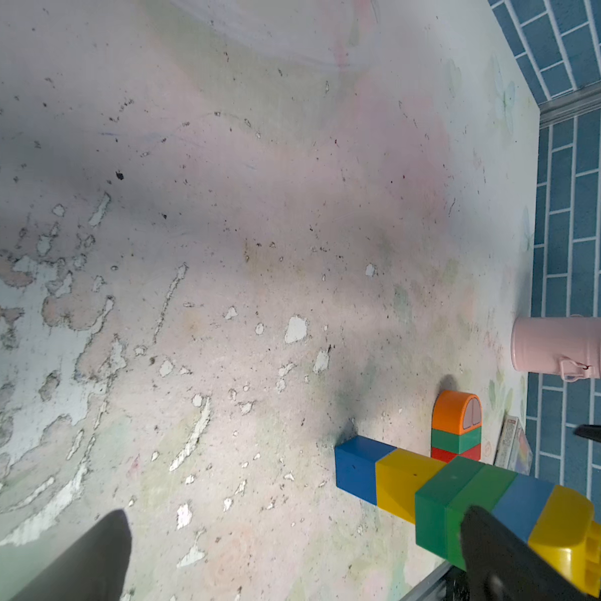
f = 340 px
gripper tip distance to the studded yellow brick at pixel 404,470 (centimeters): 16.5
the green brick at pixel 434,495 separation from fingertips (centimeters): 14.8
